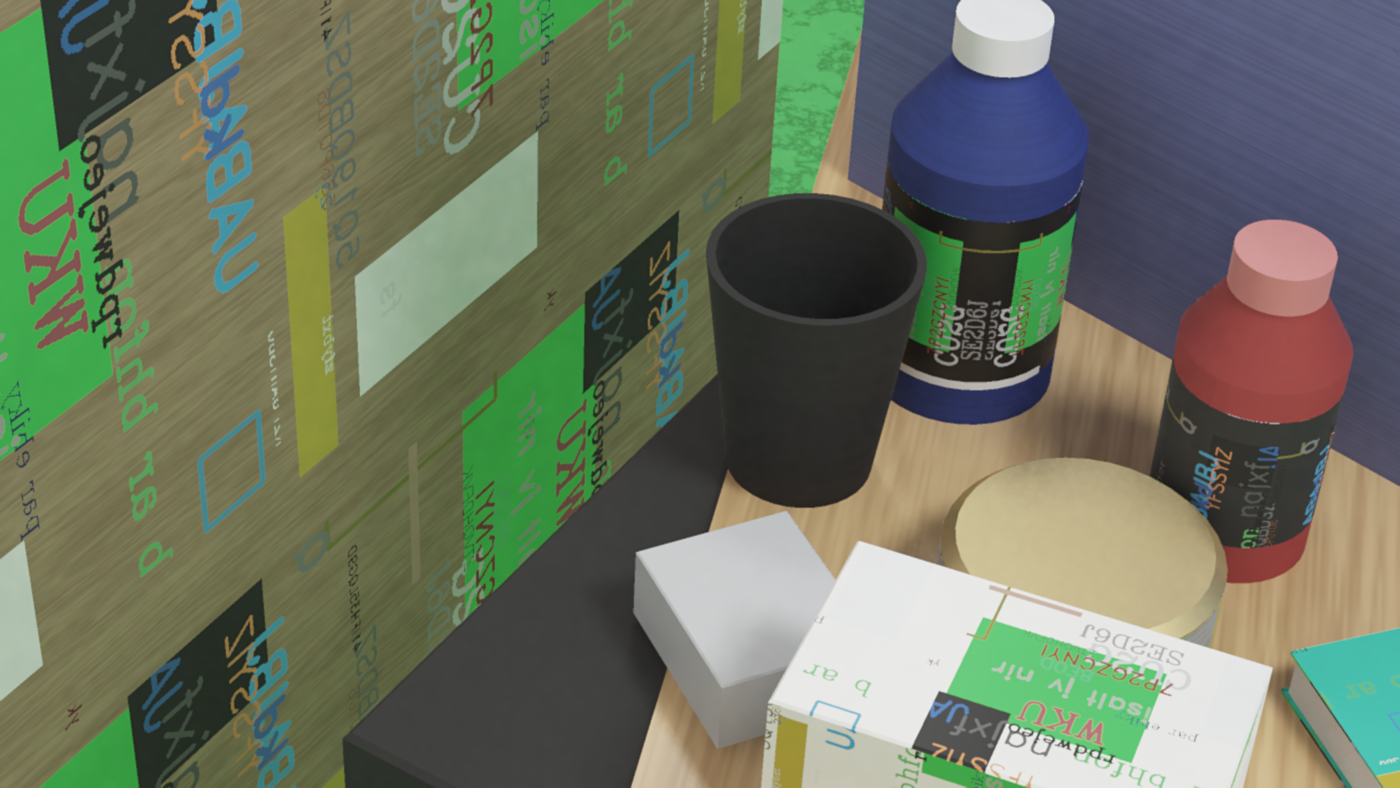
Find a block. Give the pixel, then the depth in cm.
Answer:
(731, 616), 79.7 cm

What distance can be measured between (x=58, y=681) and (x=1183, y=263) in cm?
58.4

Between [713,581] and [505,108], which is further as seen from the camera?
[505,108]

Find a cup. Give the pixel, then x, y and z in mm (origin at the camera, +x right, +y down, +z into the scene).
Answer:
(809, 369), at (33, -7, 828)

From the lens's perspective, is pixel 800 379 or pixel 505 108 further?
pixel 505 108

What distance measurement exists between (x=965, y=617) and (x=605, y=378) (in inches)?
35.68

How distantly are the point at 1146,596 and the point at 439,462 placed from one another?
736mm

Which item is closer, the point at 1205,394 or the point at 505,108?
the point at 1205,394

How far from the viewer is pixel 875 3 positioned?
3.162 feet

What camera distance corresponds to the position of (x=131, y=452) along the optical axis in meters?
1.227

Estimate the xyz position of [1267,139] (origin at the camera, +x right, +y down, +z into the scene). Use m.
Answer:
(0.179, -0.080, 0.868)

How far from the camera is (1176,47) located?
0.877 m

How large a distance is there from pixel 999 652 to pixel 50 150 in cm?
53.3

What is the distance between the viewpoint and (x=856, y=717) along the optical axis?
69.9cm

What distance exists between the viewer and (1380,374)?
87.9 cm

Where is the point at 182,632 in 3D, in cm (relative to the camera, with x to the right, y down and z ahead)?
(-24.8, 11.4, 132.1)

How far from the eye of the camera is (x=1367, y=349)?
0.878m

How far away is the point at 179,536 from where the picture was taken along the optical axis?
128.7cm

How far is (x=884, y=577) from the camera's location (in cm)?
73.9
